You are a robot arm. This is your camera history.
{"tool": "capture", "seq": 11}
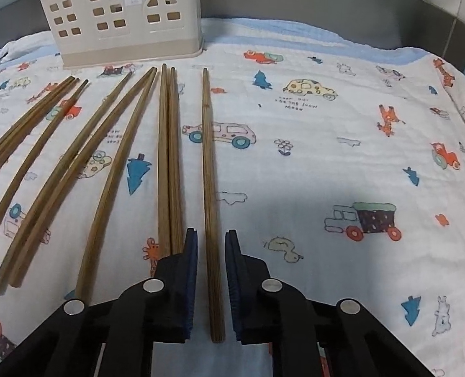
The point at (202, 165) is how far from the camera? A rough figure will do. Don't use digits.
eighteen centimetres
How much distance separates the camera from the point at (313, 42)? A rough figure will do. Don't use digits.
thirty-one centimetres
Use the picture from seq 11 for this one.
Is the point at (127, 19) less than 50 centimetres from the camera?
yes
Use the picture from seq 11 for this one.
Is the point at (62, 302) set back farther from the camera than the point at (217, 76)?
no
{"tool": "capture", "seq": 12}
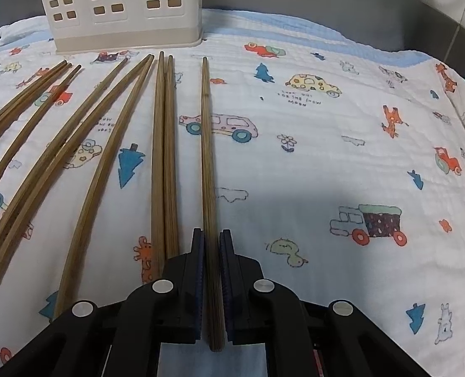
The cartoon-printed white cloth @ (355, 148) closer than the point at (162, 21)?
yes
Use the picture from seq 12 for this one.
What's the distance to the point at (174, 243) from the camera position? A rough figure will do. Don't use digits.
thirteen centimetres
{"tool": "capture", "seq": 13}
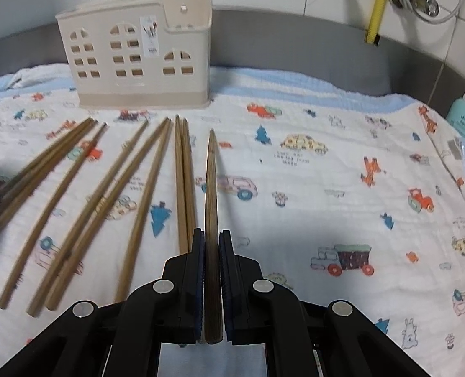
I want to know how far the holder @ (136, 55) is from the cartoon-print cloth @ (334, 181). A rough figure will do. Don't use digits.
twenty-six centimetres
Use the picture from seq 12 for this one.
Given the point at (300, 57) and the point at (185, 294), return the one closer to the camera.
the point at (185, 294)
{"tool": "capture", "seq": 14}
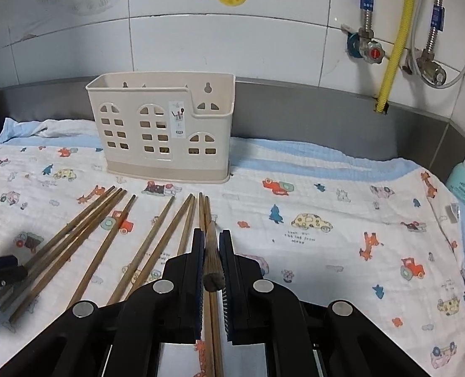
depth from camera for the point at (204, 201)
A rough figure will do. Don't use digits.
thirty-four centimetres
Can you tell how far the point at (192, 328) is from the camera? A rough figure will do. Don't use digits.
seven centimetres
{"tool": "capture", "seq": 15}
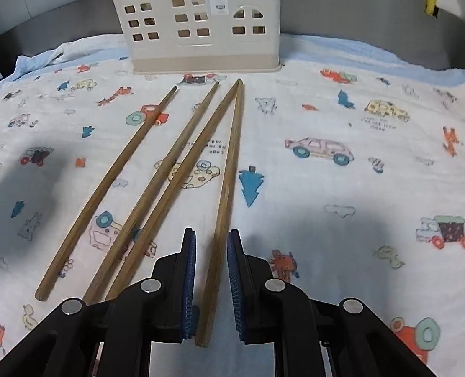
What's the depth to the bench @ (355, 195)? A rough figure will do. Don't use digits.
seventeen centimetres
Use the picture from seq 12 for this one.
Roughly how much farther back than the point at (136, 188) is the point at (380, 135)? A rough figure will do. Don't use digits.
five centimetres
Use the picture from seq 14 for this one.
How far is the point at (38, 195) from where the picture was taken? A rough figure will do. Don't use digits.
thirty-two centimetres
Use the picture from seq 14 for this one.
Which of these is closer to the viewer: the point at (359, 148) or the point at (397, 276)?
the point at (397, 276)
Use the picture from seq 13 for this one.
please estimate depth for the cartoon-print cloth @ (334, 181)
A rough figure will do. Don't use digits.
twenty-five centimetres
